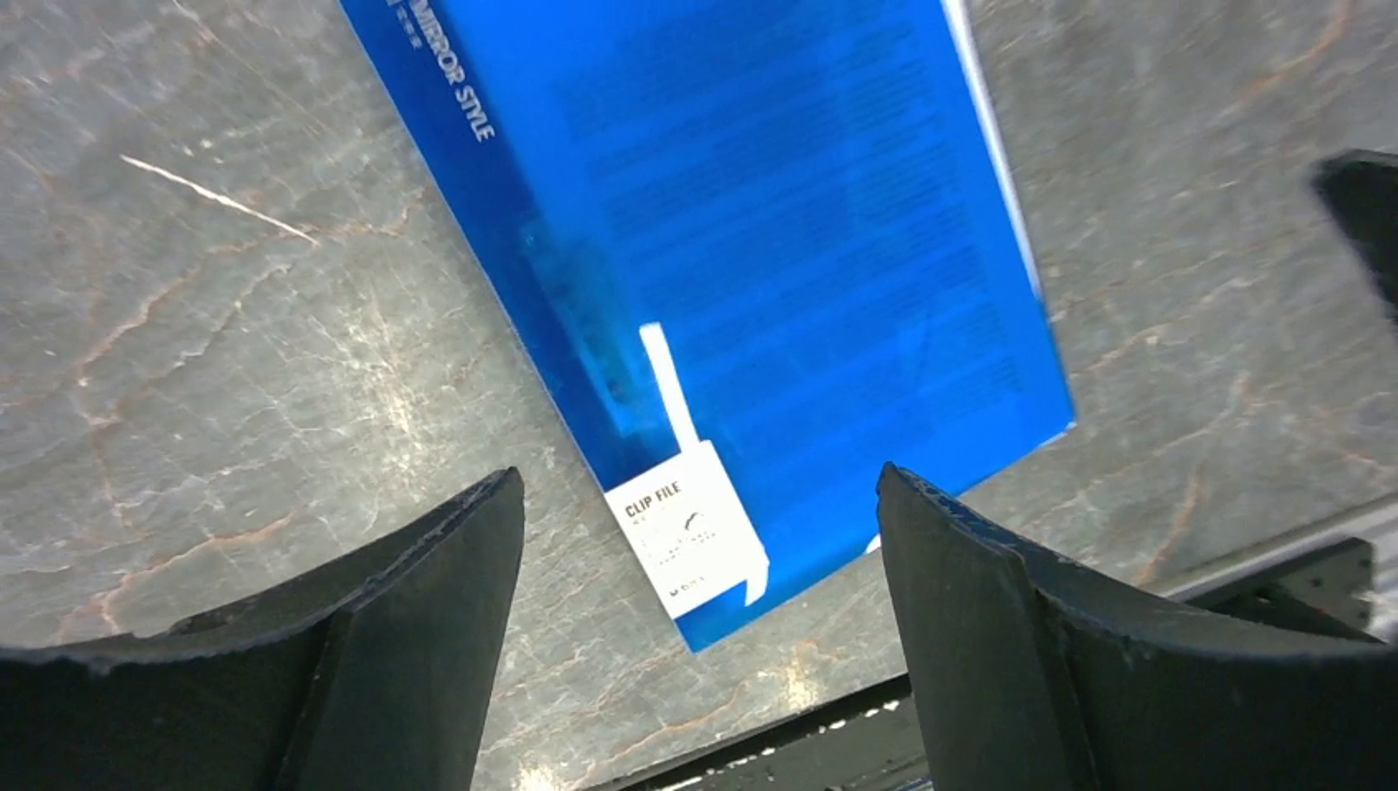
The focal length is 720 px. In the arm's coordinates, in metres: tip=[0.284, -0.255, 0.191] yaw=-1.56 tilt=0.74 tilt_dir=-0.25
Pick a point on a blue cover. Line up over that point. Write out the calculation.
Blue cover: at (711, 160)
Spot straight below the gripper: (612, 374)
Gap right in the image: about 0.045 m
Gap up in the image: about 0.093 m
Image right, in the arm's axes = (cos(yaw), sin(yaw)) = (cos(-1.56), sin(-1.56)) = (0.011, -1.000)
Image up, in the arm's axes = (-sin(yaw), cos(yaw)) = (1.000, 0.011)
Move = gap right * image right + gap up * image up = 0.045 * (0.011, -1.000) + 0.093 * (1.000, 0.011) = (0.093, -0.044) m
New position = tip + move = (0.284, -0.255) + (0.093, -0.044) = (0.377, -0.299) m
Length of the move = sqrt(0.093^2 + (-0.044)^2) = 0.103 m
Lined up already (within 0.02 m)? 0.103 >= 0.02, so no
